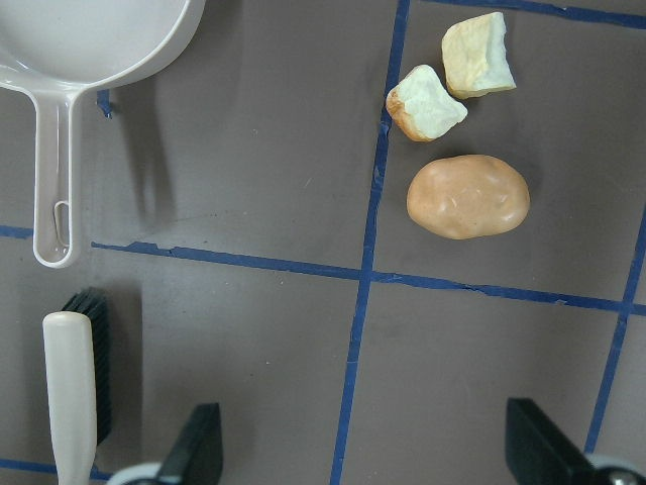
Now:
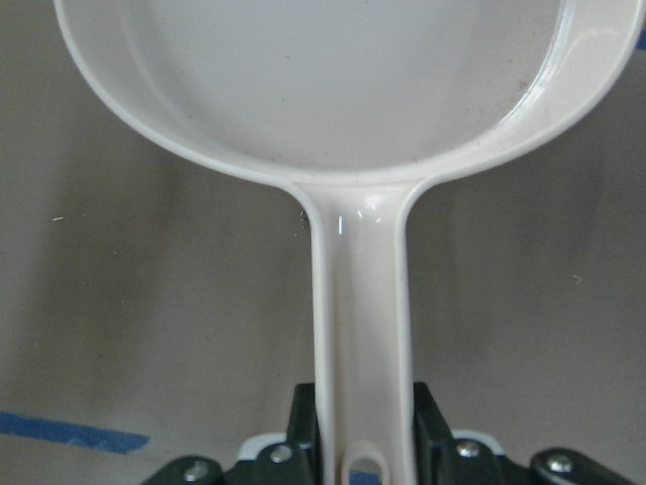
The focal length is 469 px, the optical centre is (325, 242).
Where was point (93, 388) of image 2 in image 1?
[2, 205]
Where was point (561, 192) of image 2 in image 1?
[245, 75]
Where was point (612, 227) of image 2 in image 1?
[277, 95]
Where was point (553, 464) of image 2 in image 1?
on the gripper
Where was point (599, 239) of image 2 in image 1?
[269, 103]
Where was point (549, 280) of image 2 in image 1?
[241, 129]
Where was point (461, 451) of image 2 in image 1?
on the gripper
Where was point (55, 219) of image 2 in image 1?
out of view
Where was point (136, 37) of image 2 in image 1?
out of view
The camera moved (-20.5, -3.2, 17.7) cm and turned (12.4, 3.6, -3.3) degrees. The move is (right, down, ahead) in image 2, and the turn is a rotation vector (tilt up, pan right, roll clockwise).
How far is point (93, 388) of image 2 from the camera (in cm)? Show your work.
In image 1: (2, 205)
Lens distortion: small
Without the rotation = (2, 205) rotated by (-12.4, -3.6, 3.3) degrees = (-44, 287)
Parallax in x = -44 - 93 = -137 px
Pixels from centre = -44 - 325 = -369 px
Depth = (focal length · move right - pixels from centre · move ahead) / parallax = (469 · (-20.5) - (-369) · 17.7) / (-137) = (-9614.5 - (-6531.3)) / (-137) = -3083.2 / (-137) = 22.5 cm
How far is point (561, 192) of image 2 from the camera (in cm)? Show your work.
In image 1: (245, 75)
Lens distortion: small
Without the rotation = (245, 75) rotated by (-12.4, -3.6, 3.3) degrees = (226, 177)
Parallax in x = 226 - 561 = -335 px
Pixels from centre = 226 - 325 = -99 px
Depth = (focal length · move right - pixels from centre · move ahead) / parallax = (469 · (-20.5) - (-99) · 17.7) / (-335) = (-9614.5 - (-1752.3)) / (-335) = -7862.2 / (-335) = 23.5 cm
